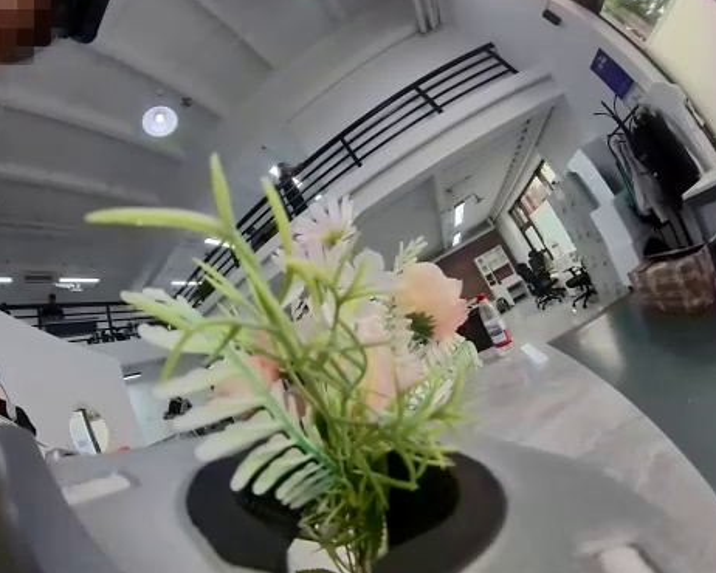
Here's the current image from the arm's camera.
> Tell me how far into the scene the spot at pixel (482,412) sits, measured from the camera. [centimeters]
47.6
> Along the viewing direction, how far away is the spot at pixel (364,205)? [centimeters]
286.2
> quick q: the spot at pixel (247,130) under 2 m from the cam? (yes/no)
no
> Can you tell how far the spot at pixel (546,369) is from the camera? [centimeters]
48.8
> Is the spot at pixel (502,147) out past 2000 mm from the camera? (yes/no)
yes
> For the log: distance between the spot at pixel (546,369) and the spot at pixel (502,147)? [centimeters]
429.7
